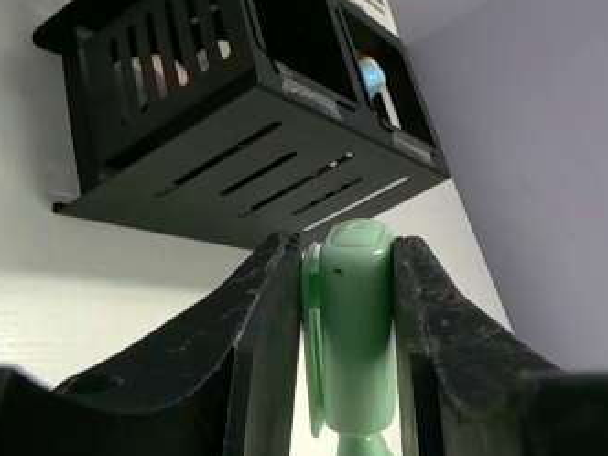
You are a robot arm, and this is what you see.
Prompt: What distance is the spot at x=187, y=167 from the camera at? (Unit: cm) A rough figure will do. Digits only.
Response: 34

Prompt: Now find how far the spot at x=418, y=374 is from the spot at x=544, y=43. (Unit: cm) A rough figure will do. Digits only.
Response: 88

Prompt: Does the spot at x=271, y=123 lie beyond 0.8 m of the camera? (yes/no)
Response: No

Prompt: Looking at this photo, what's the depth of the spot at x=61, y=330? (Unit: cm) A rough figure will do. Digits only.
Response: 32

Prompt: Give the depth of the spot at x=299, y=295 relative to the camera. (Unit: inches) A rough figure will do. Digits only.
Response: 6

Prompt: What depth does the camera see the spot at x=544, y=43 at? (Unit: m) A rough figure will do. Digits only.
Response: 0.87

